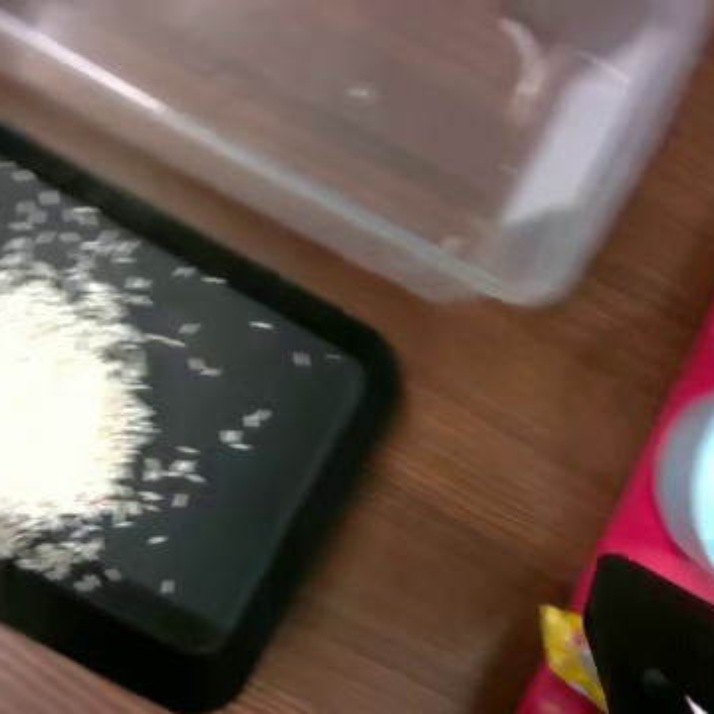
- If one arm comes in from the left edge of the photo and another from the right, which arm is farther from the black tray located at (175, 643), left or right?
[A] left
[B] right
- [B] right
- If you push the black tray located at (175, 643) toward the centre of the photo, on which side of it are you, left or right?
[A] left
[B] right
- [A] left
